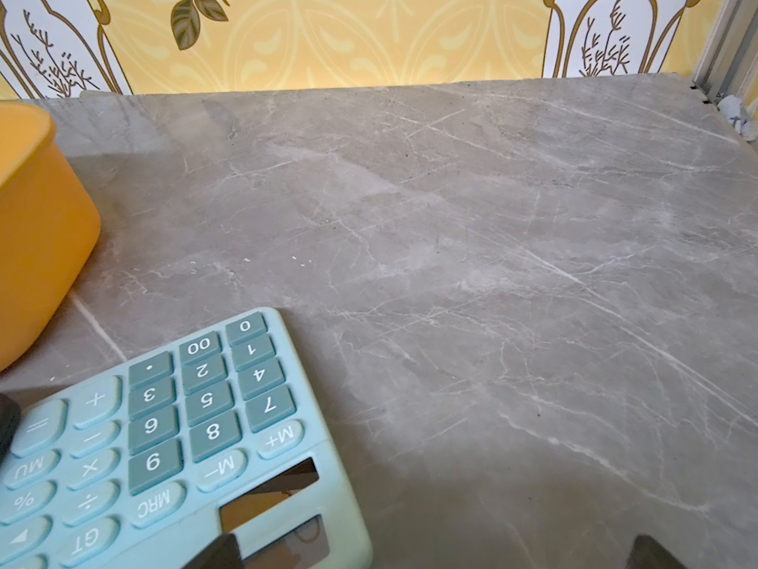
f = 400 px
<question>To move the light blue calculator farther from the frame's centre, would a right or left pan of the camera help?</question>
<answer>Right.</answer>
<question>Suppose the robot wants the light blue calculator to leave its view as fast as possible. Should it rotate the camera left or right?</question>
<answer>Right.</answer>
